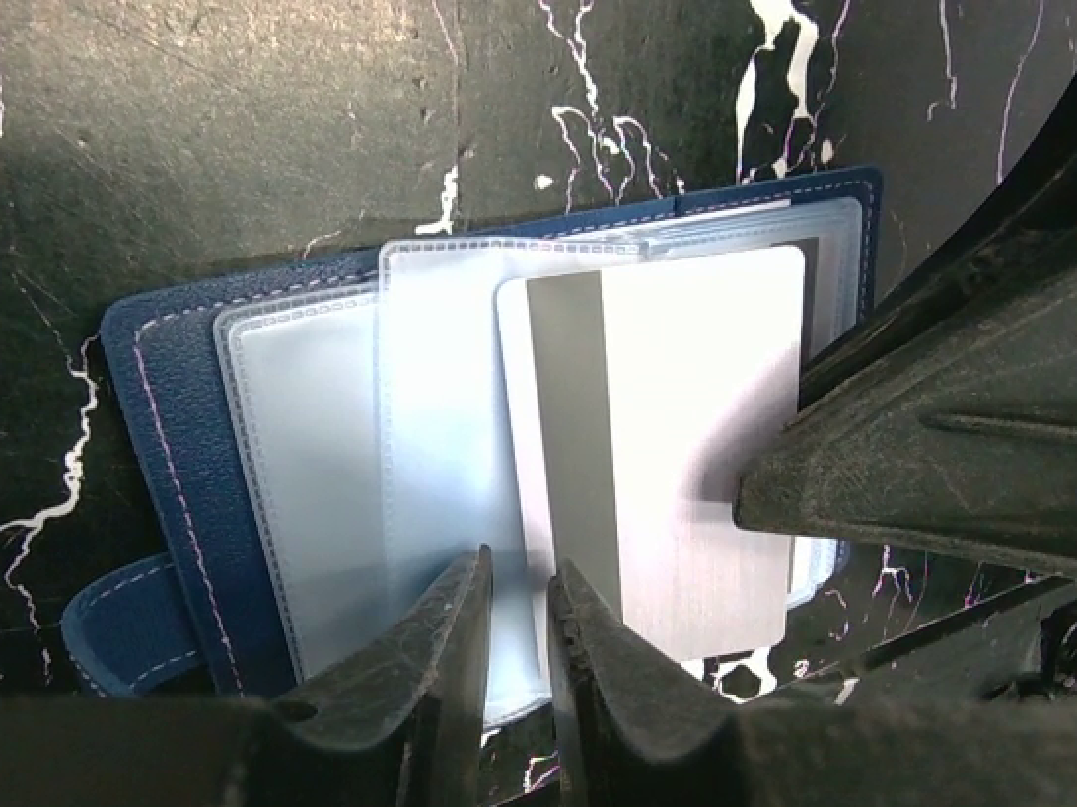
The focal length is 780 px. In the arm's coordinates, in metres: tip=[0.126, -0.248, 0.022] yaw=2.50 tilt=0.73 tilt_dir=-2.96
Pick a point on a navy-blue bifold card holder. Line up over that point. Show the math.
Navy-blue bifold card holder: pixel (172, 427)
Going straight down, the gripper lands at: (502, 567)
Offset right in the picture ≈ -0.055 m
Offset up in the picture ≈ 0.037 m
Picture right, in the arm's axes = (cos(yaw), sin(yaw)) = (cos(2.50), sin(2.50)) = (-0.801, 0.598)
Picture up, in the arm's axes = (-sin(yaw), cos(yaw)) = (-0.598, -0.801)
Move = offset right · picture right + offset up · picture up = -0.055 · (-0.801, 0.598) + 0.037 · (-0.598, -0.801) = (0.022, -0.063) m
Goal = tip + move = (0.126, -0.248) + (0.022, -0.063) = (0.148, -0.311) m
Length of the move = √(0.022² + (-0.063)²) = 0.067 m
Already lined up (within 0.02 m)? 0.067 ≥ 0.02, so no
